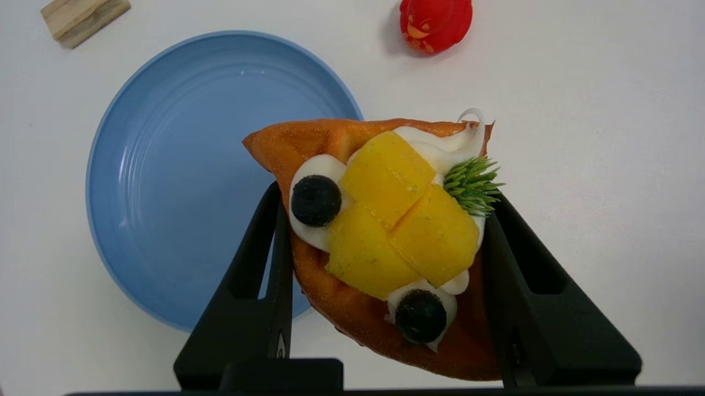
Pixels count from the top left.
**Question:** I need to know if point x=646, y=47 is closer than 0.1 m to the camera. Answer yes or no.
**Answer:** no

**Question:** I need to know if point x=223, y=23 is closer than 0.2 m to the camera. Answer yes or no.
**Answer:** no

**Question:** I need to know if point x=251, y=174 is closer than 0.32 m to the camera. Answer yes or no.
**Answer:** yes

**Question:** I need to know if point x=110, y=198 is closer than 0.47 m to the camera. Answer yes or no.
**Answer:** yes

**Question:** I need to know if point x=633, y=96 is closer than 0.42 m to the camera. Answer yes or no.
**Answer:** yes

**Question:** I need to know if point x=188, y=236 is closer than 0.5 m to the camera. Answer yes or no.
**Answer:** yes

